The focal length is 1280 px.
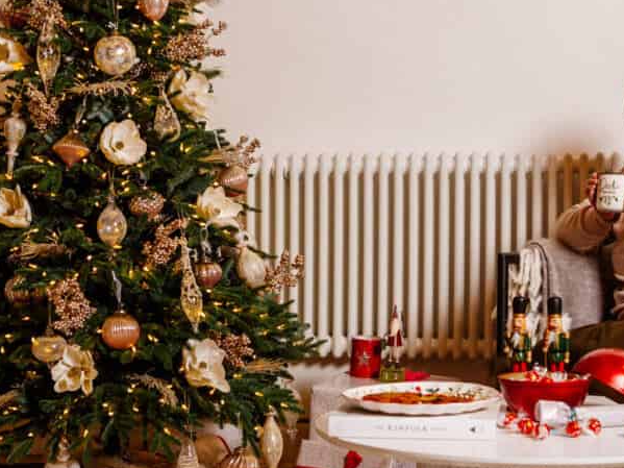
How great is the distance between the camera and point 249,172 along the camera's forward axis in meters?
3.82

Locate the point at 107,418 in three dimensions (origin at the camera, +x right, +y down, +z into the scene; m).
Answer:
(-0.54, 0.49, 3.45)

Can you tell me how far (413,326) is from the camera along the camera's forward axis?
4.26m

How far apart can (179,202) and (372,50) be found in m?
1.17

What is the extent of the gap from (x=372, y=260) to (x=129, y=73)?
116cm

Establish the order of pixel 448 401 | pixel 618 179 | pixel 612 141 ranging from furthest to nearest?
pixel 612 141, pixel 618 179, pixel 448 401

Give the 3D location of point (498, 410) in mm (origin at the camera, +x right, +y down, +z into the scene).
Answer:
(379, 357, 2600)

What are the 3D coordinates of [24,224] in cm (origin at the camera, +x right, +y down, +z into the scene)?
(-76, -3, 344)

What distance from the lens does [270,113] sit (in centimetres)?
446

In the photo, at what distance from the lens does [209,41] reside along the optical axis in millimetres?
4523

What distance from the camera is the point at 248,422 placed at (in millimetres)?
3535

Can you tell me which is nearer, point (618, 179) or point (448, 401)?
point (448, 401)

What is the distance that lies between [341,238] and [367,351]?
60 cm

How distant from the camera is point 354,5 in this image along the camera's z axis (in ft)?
14.4

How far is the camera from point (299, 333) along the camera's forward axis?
3.77m

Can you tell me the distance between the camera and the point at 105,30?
138 inches

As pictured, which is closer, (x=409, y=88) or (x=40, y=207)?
(x=40, y=207)

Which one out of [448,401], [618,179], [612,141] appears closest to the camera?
[448,401]

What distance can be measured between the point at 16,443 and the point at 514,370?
1407mm

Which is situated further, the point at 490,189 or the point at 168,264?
the point at 490,189

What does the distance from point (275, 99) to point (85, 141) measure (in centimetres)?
111

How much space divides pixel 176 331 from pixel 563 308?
1079 mm

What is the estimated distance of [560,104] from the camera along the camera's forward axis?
4.24 m
